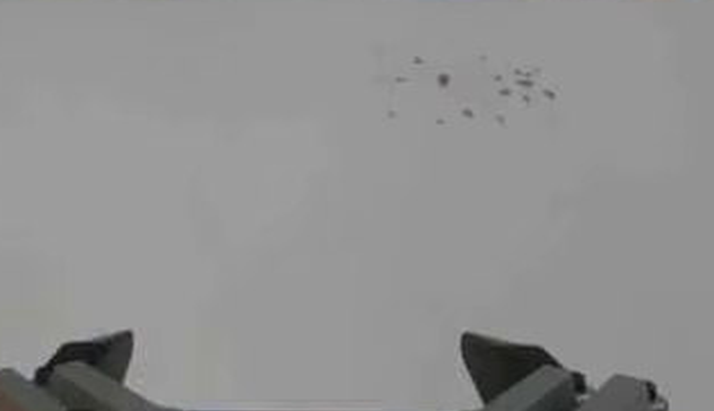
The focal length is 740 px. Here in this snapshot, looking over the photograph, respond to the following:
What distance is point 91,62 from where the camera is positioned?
0.513 meters

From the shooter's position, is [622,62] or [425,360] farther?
[622,62]

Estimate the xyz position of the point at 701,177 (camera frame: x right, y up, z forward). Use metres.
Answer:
(0.193, 0.017, 0.446)

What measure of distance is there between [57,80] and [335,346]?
0.295 meters

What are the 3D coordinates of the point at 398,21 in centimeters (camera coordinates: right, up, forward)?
(3.1, 14.4, 58.0)

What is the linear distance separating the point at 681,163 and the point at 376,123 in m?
0.178

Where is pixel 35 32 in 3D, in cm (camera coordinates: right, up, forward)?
(-25.0, 13.4, 54.2)

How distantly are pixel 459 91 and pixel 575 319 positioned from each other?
200 millimetres

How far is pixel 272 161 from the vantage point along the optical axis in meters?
0.434

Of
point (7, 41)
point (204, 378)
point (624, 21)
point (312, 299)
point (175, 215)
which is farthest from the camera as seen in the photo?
point (624, 21)

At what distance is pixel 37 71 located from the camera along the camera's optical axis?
1.634 ft

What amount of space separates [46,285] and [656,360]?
11.08 inches

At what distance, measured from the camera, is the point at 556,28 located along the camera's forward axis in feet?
1.913

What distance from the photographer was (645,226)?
0.410 m

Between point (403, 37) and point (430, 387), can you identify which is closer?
point (430, 387)

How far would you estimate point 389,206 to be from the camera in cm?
41.0

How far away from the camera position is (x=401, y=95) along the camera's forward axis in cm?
49.7

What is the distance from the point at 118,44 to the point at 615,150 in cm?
35.1

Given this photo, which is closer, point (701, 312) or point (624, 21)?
point (701, 312)

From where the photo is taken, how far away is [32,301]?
13.38 inches

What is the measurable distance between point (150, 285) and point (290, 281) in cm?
6.8

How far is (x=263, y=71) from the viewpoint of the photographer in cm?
51.3

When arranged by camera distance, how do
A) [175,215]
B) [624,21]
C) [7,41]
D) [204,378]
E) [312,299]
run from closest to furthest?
1. [204,378]
2. [312,299]
3. [175,215]
4. [7,41]
5. [624,21]
